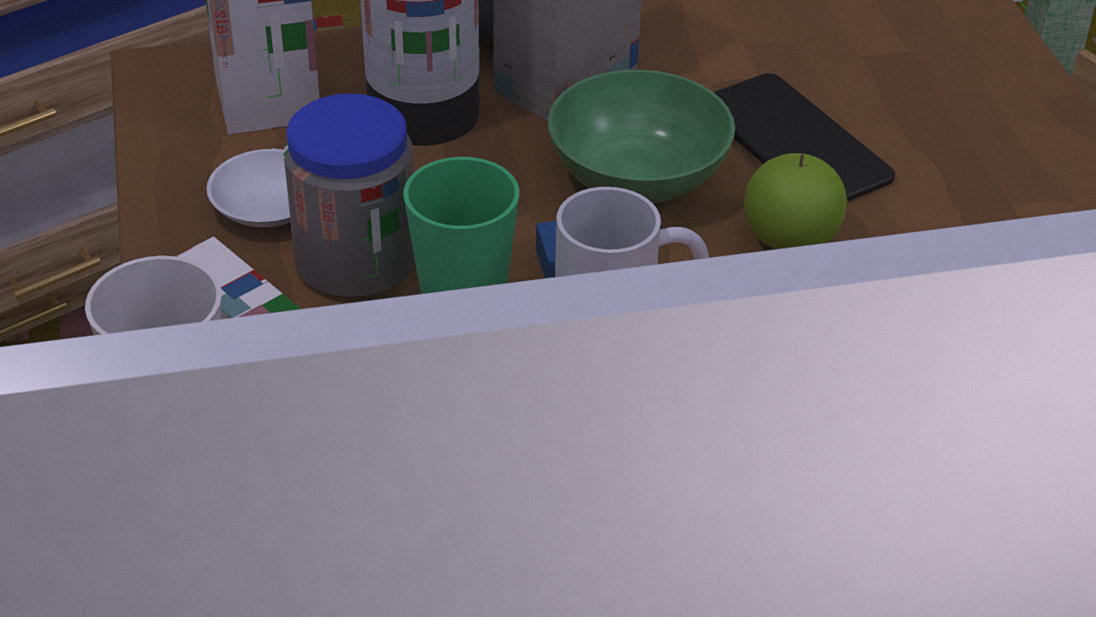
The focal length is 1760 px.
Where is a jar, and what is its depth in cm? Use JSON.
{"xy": [349, 194], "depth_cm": 115.7}
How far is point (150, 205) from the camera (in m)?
1.297
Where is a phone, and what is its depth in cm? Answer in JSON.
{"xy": [800, 129], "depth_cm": 136.7}
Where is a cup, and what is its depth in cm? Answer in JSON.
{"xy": [461, 204], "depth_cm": 118.2}
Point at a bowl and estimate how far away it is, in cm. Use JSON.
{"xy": [641, 132], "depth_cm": 135.9}
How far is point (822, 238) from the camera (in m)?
1.239
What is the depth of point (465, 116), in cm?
135.8
